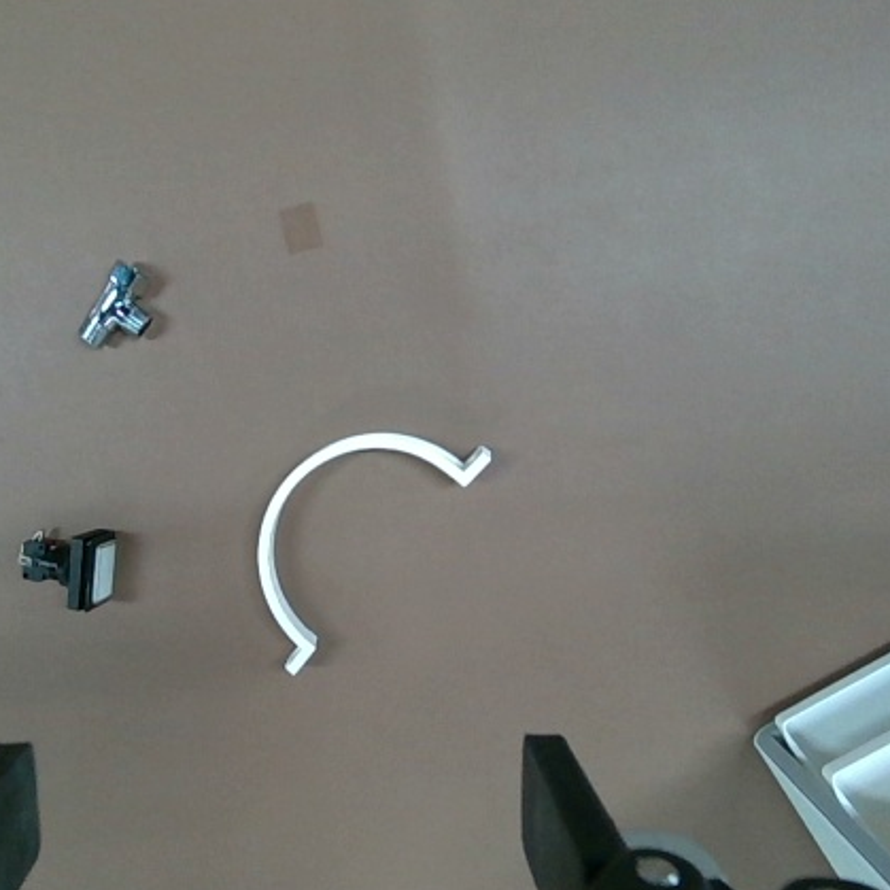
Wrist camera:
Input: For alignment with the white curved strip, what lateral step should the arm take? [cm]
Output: 9.0 cm to the right
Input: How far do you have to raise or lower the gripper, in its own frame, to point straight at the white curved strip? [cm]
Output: 1.4 cm up
